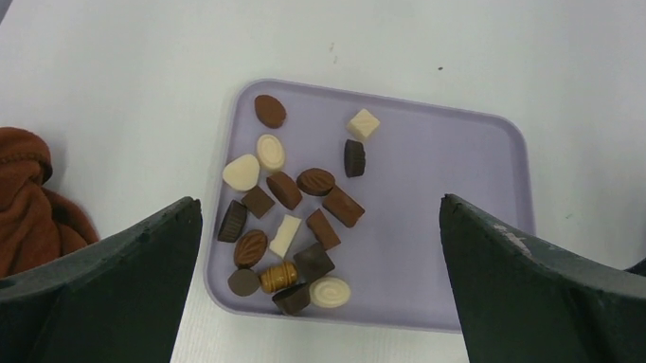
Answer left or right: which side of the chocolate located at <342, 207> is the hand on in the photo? left
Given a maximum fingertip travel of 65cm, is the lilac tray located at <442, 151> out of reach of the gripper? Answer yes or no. no
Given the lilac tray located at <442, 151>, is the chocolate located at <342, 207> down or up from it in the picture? down
